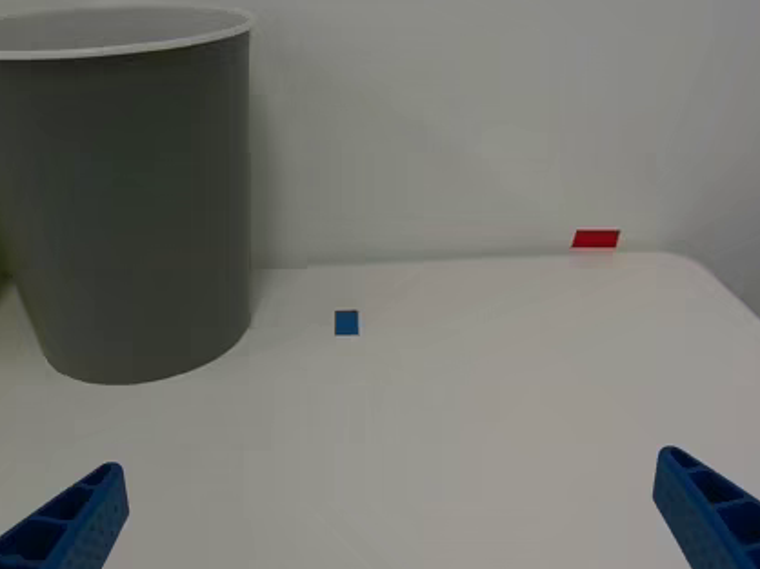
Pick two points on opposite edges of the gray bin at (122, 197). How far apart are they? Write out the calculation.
Actual size: about 27.6 cm
Edge pixels: (104, 8), (104, 382)
Apparent size = 382 - 8 = 374 px
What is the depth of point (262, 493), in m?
0.400
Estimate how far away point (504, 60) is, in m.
0.593
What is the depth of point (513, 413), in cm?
46.5
